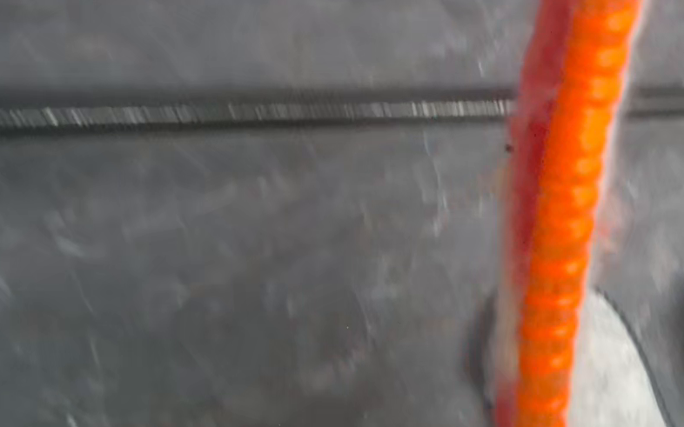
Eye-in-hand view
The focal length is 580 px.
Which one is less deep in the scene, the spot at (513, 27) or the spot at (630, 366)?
the spot at (630, 366)
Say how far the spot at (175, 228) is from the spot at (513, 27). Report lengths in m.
0.152m
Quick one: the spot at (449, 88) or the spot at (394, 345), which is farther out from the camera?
the spot at (449, 88)
